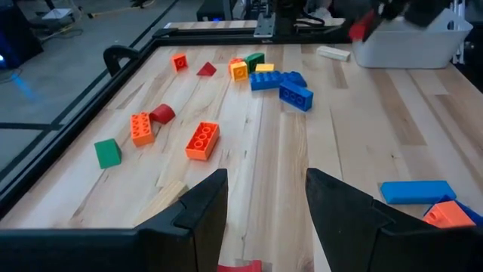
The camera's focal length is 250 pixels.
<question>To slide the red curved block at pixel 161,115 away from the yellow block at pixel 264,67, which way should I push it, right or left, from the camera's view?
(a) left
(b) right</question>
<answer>(a)</answer>
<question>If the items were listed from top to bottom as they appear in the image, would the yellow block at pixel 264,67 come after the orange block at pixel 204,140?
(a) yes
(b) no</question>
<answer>(b)</answer>
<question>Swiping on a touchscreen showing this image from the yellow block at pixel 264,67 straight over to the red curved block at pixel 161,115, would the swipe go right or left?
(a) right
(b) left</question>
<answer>(b)</answer>
